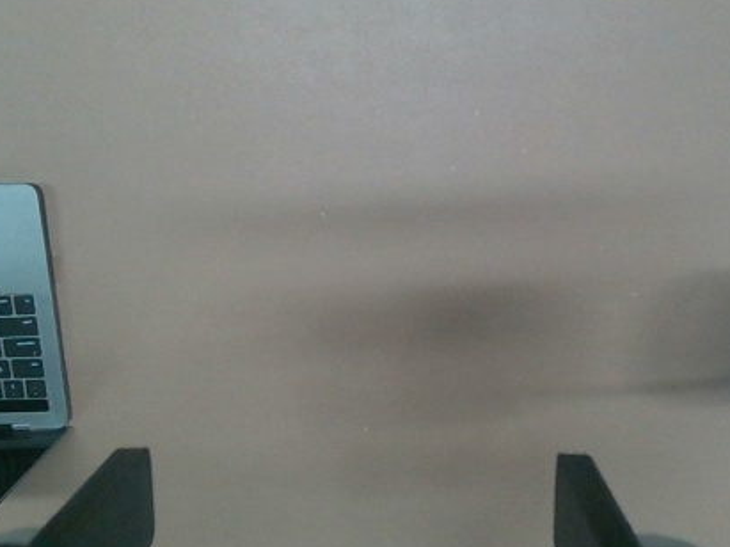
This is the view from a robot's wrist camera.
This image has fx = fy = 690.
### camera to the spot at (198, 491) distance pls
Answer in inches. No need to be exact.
25 inches

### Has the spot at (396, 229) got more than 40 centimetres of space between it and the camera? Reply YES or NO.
YES

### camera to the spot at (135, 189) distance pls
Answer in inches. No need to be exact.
22 inches

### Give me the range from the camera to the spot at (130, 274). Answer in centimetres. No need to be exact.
58 centimetres

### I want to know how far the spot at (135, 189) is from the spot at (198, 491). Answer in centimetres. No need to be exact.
27 centimetres

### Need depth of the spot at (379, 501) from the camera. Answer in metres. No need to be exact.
0.63 metres

